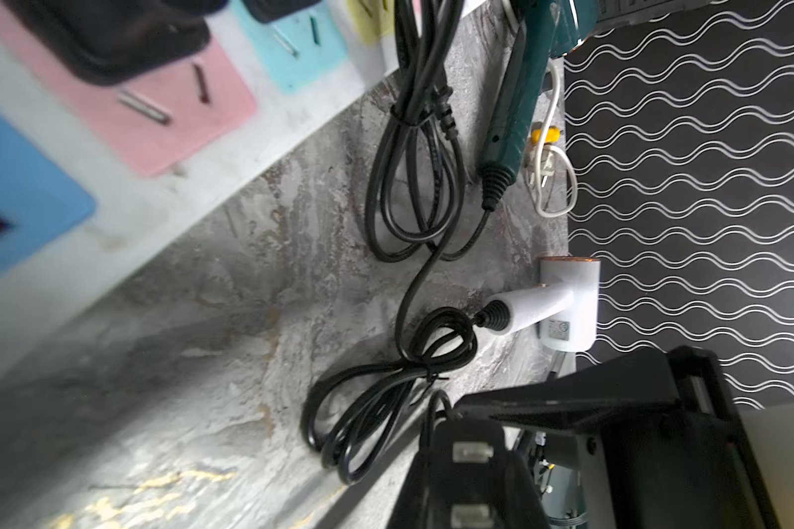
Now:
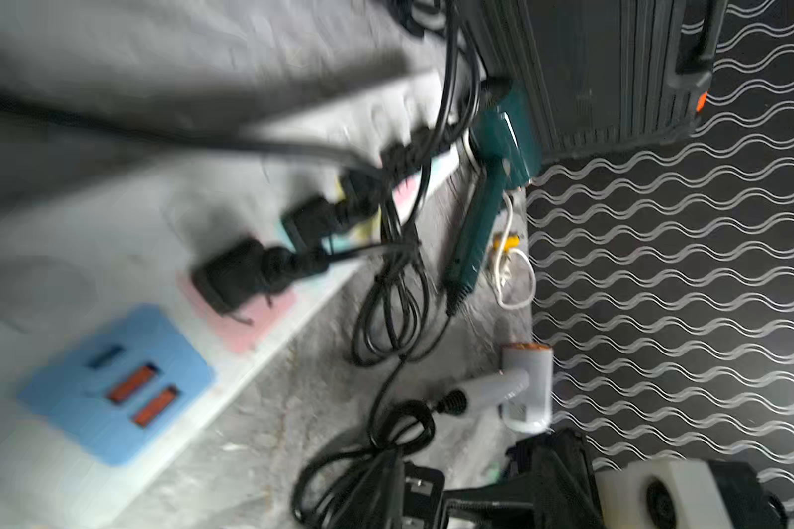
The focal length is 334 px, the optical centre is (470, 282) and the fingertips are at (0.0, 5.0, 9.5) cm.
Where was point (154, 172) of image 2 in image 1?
out of view
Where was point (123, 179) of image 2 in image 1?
out of view
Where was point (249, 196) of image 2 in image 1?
out of view
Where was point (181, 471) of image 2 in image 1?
[110, 385]
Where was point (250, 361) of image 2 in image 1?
[182, 198]
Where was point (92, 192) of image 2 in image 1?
out of view
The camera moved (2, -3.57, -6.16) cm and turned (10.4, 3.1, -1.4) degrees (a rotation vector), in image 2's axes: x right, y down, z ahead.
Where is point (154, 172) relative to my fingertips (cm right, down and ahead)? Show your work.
Same point in image 1: out of view, so can't triangulate
Depth by eye ≈ 10.5 cm
Right of the camera ≈ -10.0 cm
Down from the camera ≈ -3.2 cm
From the fingertips = (right, down, depth) - fingertips = (-10.0, -3.2, 10.5) - (0.0, 5.0, 9.5) = (-10.0, -8.2, 1.0) cm
Between the fingers? no
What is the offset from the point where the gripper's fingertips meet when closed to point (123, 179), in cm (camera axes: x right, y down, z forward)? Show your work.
Same point in image 1: out of view, so can't triangulate
Depth by eye ≈ 9.8 cm
Right of the camera ≈ -10.2 cm
Down from the camera ≈ -2.8 cm
From the fingertips = (right, down, depth) - fingertips = (-10.2, -2.8, 9.8) - (0.0, 5.0, 9.5) = (-10.2, -7.8, 0.3) cm
Between the fingers? no
